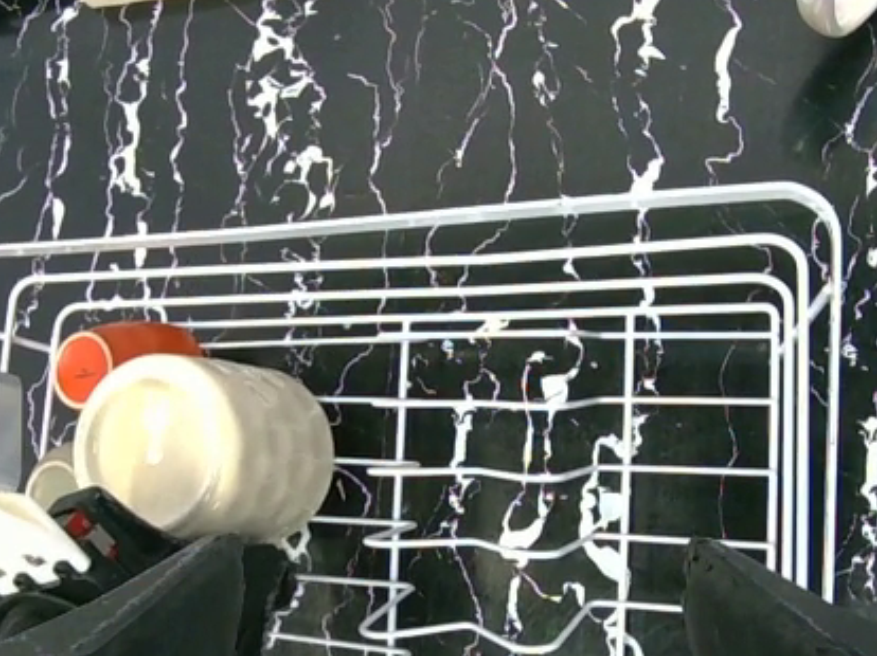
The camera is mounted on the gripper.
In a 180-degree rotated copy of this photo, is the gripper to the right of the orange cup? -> no
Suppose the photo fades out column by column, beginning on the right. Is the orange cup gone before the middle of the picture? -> no
